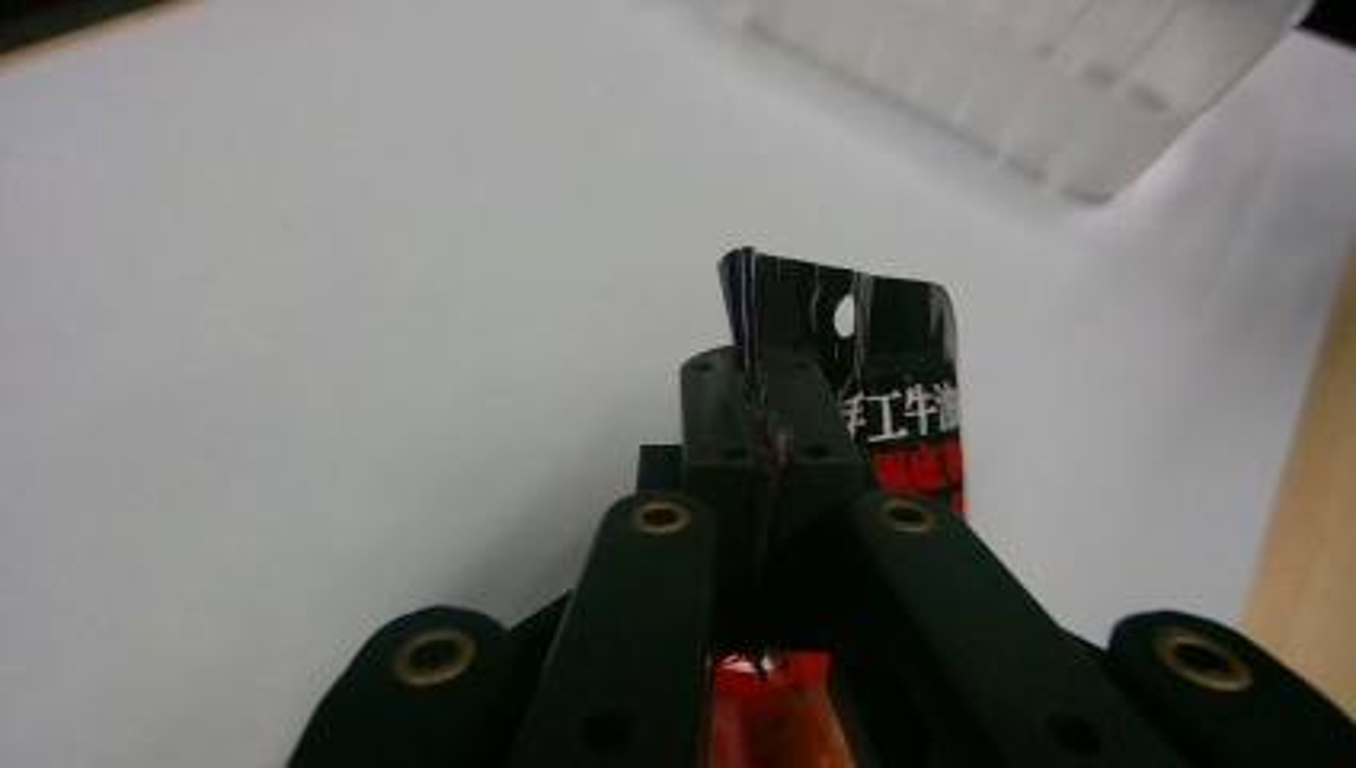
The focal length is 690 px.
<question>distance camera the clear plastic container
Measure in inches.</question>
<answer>11.3in.</answer>
